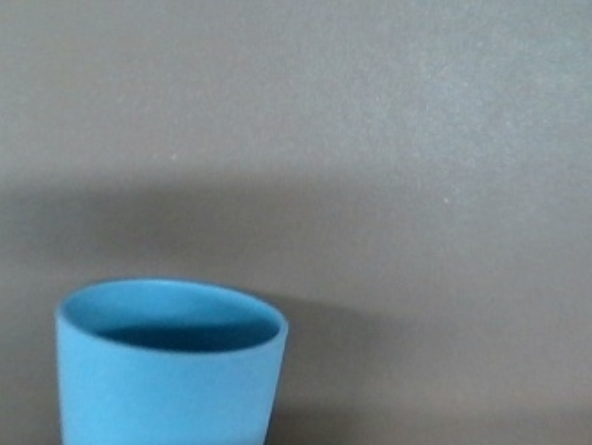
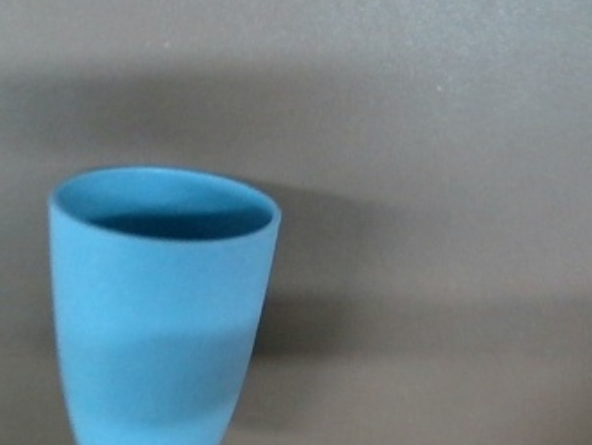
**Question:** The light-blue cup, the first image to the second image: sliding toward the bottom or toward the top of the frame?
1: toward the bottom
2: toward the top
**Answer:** 2: toward the top

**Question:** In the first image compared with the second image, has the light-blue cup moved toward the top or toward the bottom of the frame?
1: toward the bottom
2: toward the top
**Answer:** 1: toward the bottom

